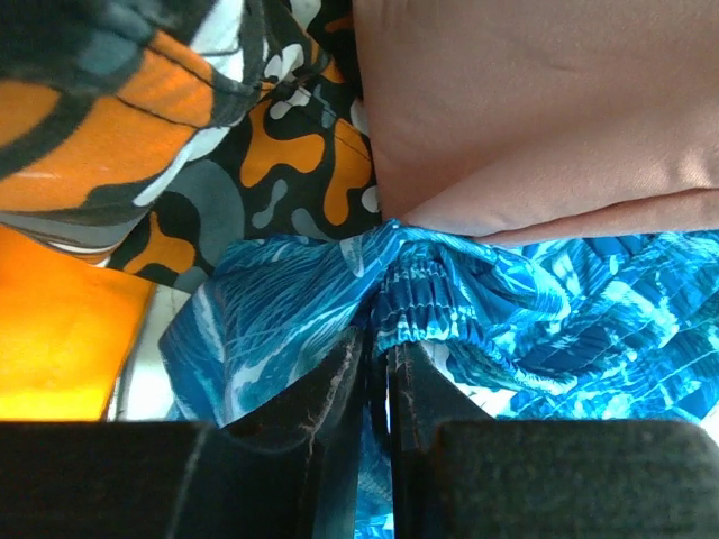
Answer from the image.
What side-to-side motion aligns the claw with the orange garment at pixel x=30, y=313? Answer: Approximately 13.6 cm left.
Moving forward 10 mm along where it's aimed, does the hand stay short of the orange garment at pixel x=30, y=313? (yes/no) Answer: Yes
